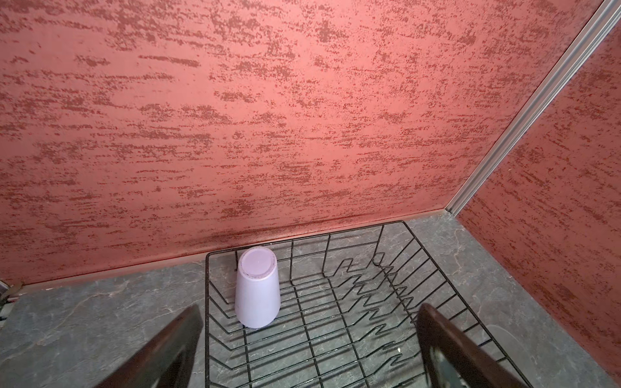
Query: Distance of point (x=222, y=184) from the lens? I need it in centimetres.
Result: 41.8 centimetres
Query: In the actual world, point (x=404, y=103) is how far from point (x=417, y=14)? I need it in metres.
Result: 0.139 metres
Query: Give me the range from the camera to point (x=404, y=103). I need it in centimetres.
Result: 43.8 centimetres
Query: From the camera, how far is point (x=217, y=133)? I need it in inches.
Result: 13.8 inches
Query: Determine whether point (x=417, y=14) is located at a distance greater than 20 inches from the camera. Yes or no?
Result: no
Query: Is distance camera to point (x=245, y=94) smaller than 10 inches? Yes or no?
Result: no
